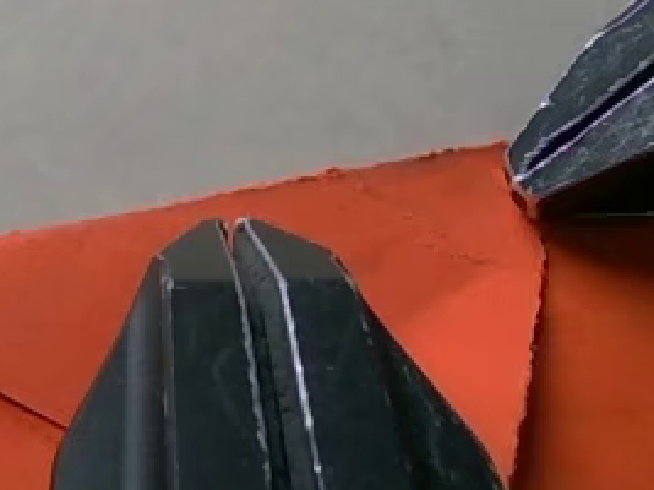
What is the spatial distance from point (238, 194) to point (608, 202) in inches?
1.75

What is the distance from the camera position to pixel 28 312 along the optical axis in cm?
10.1

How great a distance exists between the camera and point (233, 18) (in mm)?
133

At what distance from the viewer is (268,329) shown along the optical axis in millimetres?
72

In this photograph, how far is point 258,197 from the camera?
120mm

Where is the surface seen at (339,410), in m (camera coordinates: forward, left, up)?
(0.065, -0.001, -0.011)

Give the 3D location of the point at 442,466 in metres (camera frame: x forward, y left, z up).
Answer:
(0.066, -0.007, -0.014)

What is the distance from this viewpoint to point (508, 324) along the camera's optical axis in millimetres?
116

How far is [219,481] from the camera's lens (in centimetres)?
6.0

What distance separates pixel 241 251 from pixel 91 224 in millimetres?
34

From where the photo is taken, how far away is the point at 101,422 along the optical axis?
6.8cm

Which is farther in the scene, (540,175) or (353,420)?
(540,175)

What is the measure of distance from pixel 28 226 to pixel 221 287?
0.044 m

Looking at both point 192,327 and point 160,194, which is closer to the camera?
point 192,327

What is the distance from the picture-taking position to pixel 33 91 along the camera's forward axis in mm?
120

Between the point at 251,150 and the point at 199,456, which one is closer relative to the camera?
the point at 199,456

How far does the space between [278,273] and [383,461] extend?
19 mm

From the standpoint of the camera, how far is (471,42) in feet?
0.452

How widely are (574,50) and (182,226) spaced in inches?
2.45

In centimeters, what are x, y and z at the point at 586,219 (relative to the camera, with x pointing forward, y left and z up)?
(12.5, -3.1, 0.3)
